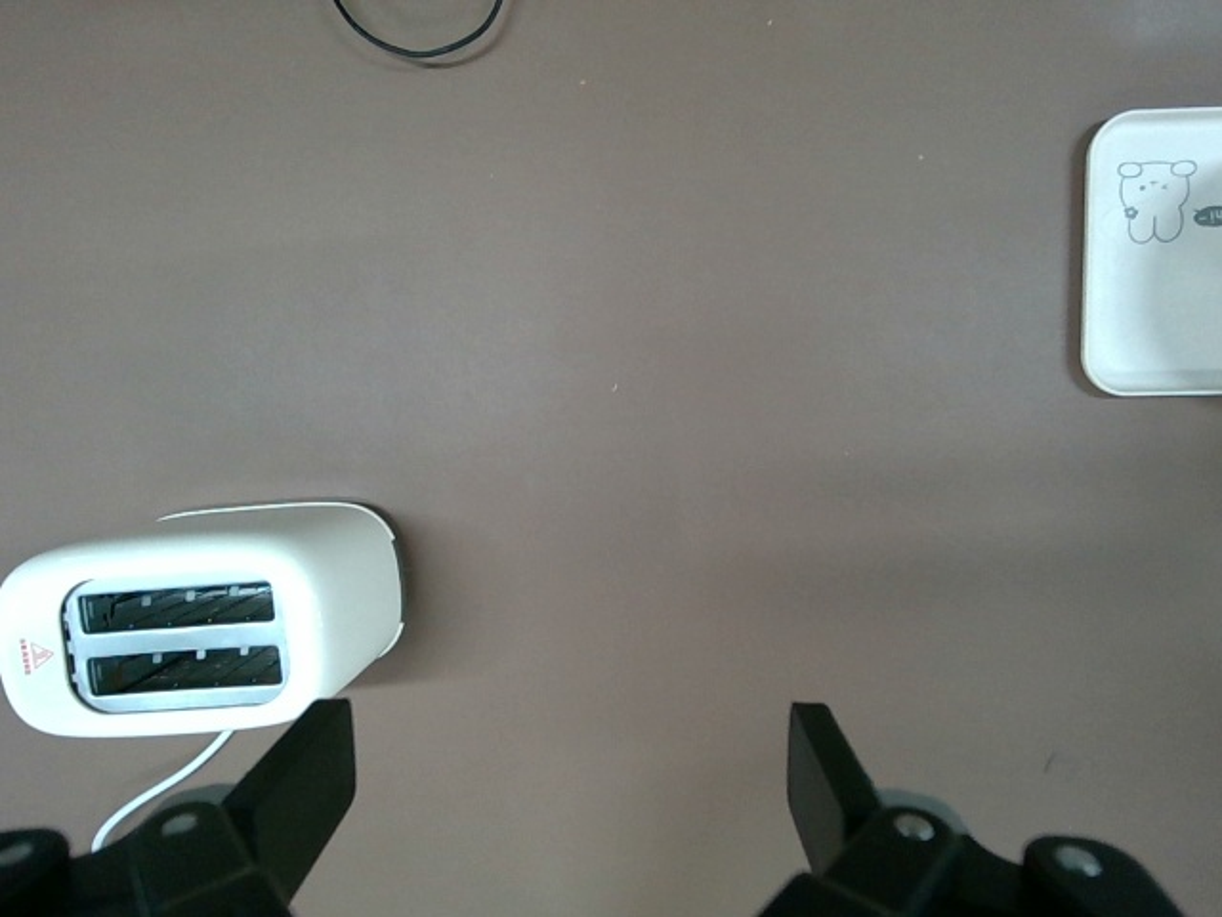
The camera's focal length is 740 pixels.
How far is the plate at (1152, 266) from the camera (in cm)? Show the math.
Physical size: about 22.1 cm
Edge pixels: (1152, 111), (1152, 394)
Size in pixels = 394 - 111 = 283 px
Depth = focal length * physical size / size in pixels = 740 * 22.1 / 283 = 57.8 cm
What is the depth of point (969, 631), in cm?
61.1
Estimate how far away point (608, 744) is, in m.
0.626
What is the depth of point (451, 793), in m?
0.633
